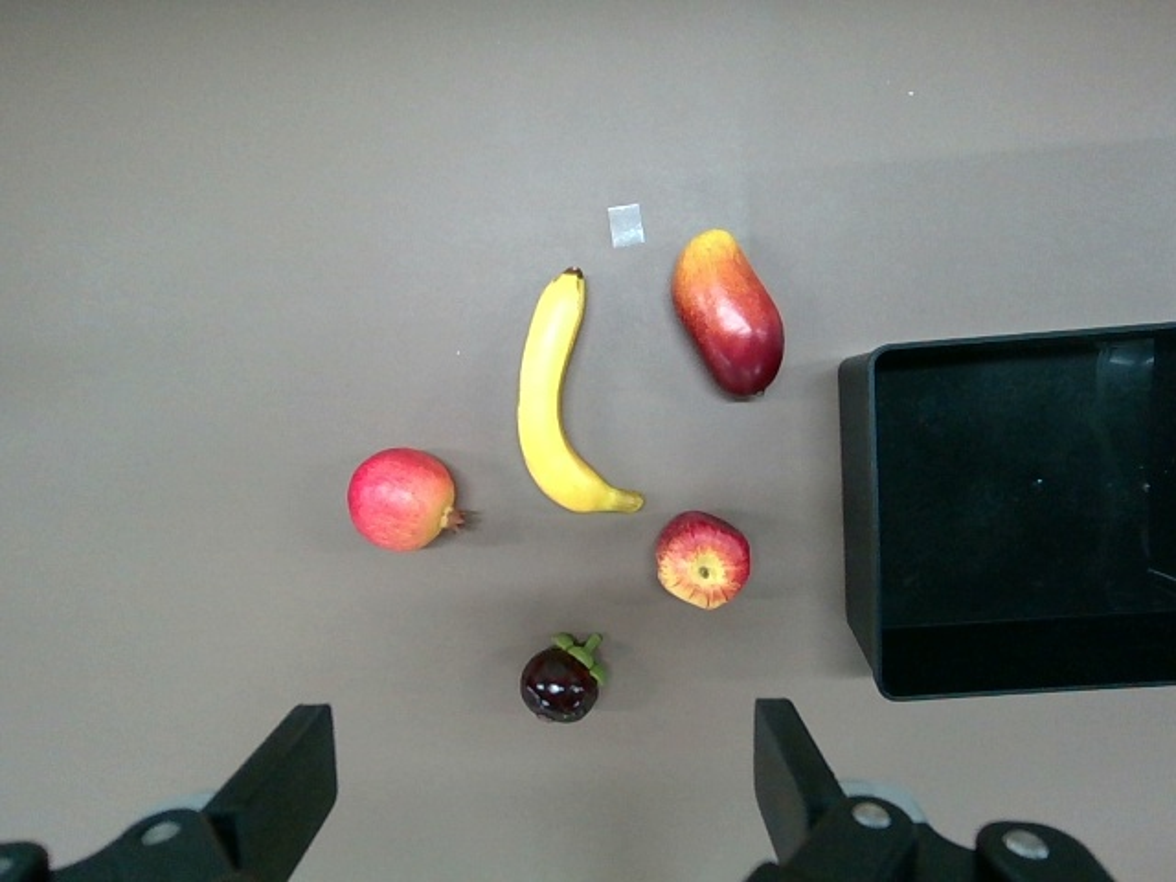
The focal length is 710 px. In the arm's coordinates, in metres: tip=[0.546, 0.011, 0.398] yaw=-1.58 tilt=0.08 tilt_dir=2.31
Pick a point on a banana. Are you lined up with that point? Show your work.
Banana: at (574, 486)
Spot straight below the gripper: (610, 454)
Error right in the picture ≈ -0.026 m
Error up in the picture ≈ -0.018 m
Picture right, in the arm's axes = (cos(yaw), sin(yaw)) = (cos(-1.58), sin(-1.58)) = (-0.009, -1.000)
Picture up, in the arm's axes = (-sin(yaw), cos(yaw)) = (1.000, -0.009)
Move = error right × picture right + error up × picture up = -0.026 × (-0.009, -1.000) + (-0.018) × (1.000, -0.009) = (-0.018, 0.026) m
Target = tip + move = (0.546, 0.011) + (-0.018, 0.026) = (0.528, 0.037) m
Distance to move = √((-0.018)² + 0.026²) = 0.032 m
Lined up (within 0.02 m)? 0.032 ≥ 0.02, so no
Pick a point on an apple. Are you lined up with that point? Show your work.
Apple: at (704, 555)
Spot straight below the gripper: (610, 454)
Error right in the picture ≈ 0.069 m
Error up in the picture ≈ -0.065 m
Picture right, in the arm's axes = (cos(yaw), sin(yaw)) = (cos(-1.58), sin(-1.58)) = (-0.009, -1.000)
Picture up, in the arm's axes = (-sin(yaw), cos(yaw)) = (1.000, -0.009)
Move = error right × picture right + error up × picture up = 0.069 × (-0.009, -1.000) + (-0.065) × (1.000, -0.009) = (-0.066, -0.068) m
Target = tip + move = (0.546, 0.011) + (-0.066, -0.068) = (0.480, -0.057) m
Distance to move = √((-0.066)² + (-0.068)²) = 0.095 m
Lined up (within 0.02 m)? 0.095 ≥ 0.02, so no
